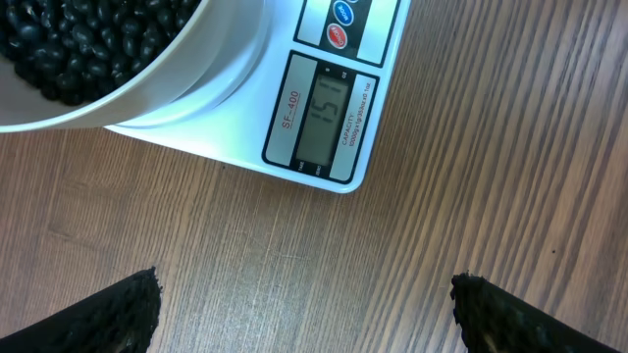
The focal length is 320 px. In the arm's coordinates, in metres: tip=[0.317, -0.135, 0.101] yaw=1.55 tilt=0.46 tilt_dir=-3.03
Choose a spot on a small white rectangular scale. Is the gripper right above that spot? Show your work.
Small white rectangular scale: pixel (290, 127)
Where the gripper would land: (324, 229)
Error right in the picture ≈ -0.019 m
Error up in the picture ≈ 0.063 m
Picture right, in the arm's axes = (cos(yaw), sin(yaw)) = (cos(1.55), sin(1.55)) = (0.021, 1.000)
Picture up, in the arm's axes = (-sin(yaw), cos(yaw)) = (-1.000, 0.021)
Move = error right × picture right + error up × picture up = -0.019 × (0.021, 1.000) + 0.063 × (-1.000, 0.021) = (-0.063, -0.018) m
New position = tip + move = (0.317, -0.135) + (-0.063, -0.018) = (0.254, -0.153) m
Length of the move = √((-0.063)² + (-0.018)²) = 0.066 m
Lined up (within 0.02 m)? 0.066 ≥ 0.02, so no
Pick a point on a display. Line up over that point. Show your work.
Display: pixel (324, 118)
Where the gripper would land: (324, 229)
Error right in the picture ≈ 0.001 m
Error up in the picture ≈ 0.069 m
Picture right, in the arm's axes = (cos(yaw), sin(yaw)) = (cos(1.55), sin(1.55)) = (0.021, 1.000)
Picture up, in the arm's axes = (-sin(yaw), cos(yaw)) = (-1.000, 0.021)
Move = error right × picture right + error up × picture up = 0.001 × (0.021, 1.000) + 0.069 × (-1.000, 0.021) = (-0.069, 0.002) m
New position = tip + move = (0.317, -0.135) + (-0.069, 0.002) = (0.248, -0.133) m
Length of the move = √((-0.069)² + 0.002²) = 0.069 m
Lined up before moving (within 0.02 m)? 0.069 ≥ 0.02, so no
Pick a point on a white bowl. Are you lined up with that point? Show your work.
White bowl: pixel (171, 65)
Where the gripper would land: (324, 229)
Error right in the picture ≈ -0.051 m
Error up in the picture ≈ 0.072 m
Picture right, in the arm's axes = (cos(yaw), sin(yaw)) = (cos(1.55), sin(1.55)) = (0.021, 1.000)
Picture up, in the arm's axes = (-sin(yaw), cos(yaw)) = (-1.000, 0.021)
Move = error right × picture right + error up × picture up = -0.051 × (0.021, 1.000) + 0.072 × (-1.000, 0.021) = (-0.073, -0.049) m
New position = tip + move = (0.317, -0.135) + (-0.073, -0.049) = (0.244, -0.184) m
Length of the move = √((-0.073)² + (-0.049)²) = 0.088 m
Lined up (within 0.02 m)? 0.088 ≥ 0.02, so no
